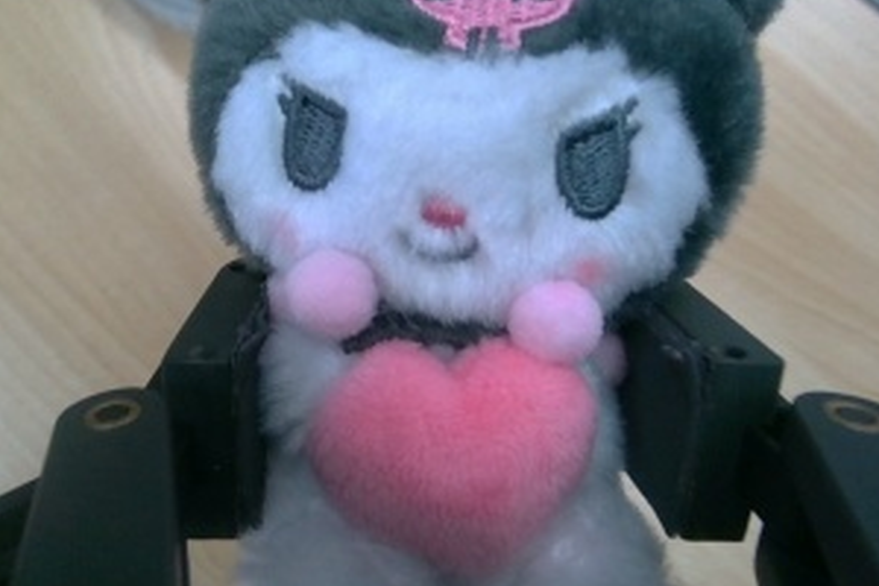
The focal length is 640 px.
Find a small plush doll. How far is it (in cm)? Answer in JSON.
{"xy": [476, 101], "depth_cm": 6.9}
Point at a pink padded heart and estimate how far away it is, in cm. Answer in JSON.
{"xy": [449, 443], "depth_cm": 6.8}
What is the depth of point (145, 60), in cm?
30.3
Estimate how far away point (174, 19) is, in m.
0.30
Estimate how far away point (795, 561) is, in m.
0.07
